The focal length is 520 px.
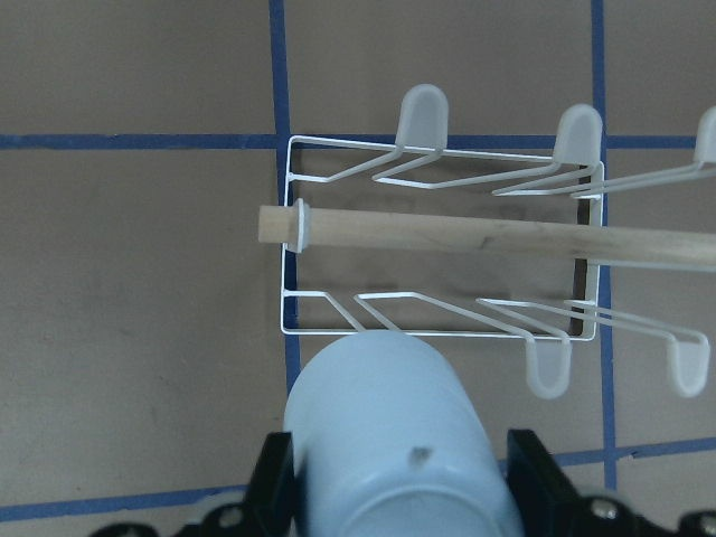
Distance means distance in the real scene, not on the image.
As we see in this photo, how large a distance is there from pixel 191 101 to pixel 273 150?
0.061 m

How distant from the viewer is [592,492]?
397mm

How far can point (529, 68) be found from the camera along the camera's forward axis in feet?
1.241

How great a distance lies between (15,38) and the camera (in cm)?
32.6

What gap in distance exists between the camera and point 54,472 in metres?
0.338

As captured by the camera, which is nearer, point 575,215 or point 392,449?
point 392,449

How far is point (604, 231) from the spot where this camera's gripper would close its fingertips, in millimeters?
119

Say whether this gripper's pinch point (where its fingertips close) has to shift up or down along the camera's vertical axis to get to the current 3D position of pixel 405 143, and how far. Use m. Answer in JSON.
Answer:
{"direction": "up", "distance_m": 0.107}

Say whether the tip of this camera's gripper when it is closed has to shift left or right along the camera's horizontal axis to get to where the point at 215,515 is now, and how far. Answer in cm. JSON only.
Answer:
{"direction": "left", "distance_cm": 4.2}

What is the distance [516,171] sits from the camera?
0.378m

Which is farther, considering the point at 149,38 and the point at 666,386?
the point at 666,386

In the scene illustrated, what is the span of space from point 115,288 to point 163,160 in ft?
0.293

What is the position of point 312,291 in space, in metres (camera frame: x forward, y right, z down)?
(0.359, -0.033, 0.016)

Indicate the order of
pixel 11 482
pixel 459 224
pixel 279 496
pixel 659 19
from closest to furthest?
pixel 279 496 → pixel 459 224 → pixel 11 482 → pixel 659 19

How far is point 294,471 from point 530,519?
0.065 meters

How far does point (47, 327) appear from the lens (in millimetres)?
335

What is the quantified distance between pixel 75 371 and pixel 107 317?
0.135ft

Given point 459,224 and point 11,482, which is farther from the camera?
point 11,482

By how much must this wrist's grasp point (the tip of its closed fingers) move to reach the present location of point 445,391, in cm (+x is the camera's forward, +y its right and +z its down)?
(1.0, 1.6, -1.8)

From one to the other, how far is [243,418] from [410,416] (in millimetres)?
235

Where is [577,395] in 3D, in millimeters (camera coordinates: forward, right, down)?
(393, 164, 96)

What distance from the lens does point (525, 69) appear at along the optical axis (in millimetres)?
378

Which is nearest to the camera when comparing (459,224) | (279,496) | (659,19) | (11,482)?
(279,496)

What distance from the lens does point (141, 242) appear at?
0.342 metres

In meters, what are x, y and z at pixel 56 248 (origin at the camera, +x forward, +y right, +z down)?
(0.334, -0.195, -0.013)

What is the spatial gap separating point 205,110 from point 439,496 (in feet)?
0.973

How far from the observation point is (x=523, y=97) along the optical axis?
37.8 centimetres
